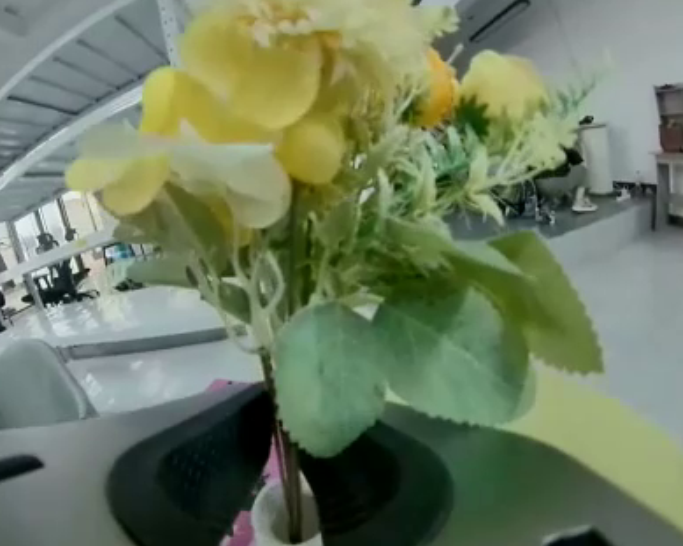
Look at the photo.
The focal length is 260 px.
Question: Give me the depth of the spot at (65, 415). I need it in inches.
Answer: 16.5 in

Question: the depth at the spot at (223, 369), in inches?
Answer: 50.7 in

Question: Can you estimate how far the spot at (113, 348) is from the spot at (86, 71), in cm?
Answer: 196.4 cm

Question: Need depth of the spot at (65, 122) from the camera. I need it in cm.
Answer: 93.6 cm

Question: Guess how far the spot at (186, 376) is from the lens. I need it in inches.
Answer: 49.7 in

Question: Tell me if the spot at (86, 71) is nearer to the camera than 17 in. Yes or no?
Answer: No

